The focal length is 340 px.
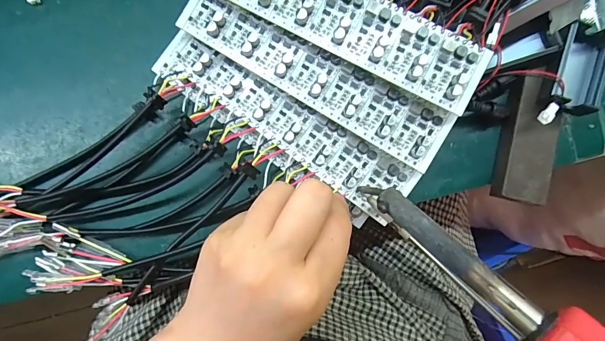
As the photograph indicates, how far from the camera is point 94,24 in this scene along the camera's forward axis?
0.765 ft

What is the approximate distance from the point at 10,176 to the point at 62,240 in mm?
62

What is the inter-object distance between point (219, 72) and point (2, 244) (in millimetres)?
170

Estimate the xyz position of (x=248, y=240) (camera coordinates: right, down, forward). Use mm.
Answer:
(-24, 32, 156)

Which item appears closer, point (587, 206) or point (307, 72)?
point (307, 72)

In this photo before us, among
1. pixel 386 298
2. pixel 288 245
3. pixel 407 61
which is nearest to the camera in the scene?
pixel 288 245

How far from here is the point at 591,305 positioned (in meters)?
0.784

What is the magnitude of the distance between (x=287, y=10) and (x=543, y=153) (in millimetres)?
185

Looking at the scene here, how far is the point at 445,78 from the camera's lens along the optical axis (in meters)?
0.194

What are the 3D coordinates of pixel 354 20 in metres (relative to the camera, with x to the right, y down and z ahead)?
(0.030, -0.086, 0.196)

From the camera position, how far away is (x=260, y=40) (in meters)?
0.207

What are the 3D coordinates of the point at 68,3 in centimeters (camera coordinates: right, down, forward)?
(-16.0, -11.4, 23.3)

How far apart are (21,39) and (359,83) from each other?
8.96 inches

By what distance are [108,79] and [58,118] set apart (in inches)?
1.62

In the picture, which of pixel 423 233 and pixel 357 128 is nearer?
pixel 423 233

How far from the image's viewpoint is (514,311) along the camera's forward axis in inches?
5.69

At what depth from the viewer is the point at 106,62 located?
9.09 inches

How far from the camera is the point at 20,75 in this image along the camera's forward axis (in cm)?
22.6

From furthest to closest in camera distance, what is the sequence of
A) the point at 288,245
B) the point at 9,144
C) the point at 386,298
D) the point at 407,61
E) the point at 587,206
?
the point at 587,206 > the point at 386,298 > the point at 9,144 > the point at 407,61 > the point at 288,245

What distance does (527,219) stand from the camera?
0.654 m

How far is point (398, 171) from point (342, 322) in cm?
15.2

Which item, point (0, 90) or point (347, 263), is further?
point (347, 263)

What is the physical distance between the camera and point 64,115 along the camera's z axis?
0.227 metres
